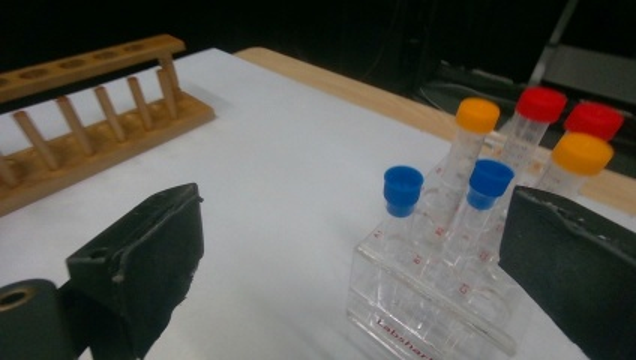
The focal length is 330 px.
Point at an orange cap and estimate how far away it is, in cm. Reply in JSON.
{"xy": [477, 111], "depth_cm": 17.3}
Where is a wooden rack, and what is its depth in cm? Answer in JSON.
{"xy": [65, 159], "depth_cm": 30.6}
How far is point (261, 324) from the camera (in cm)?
20.7
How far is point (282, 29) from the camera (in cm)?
150.8
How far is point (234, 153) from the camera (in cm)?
34.2
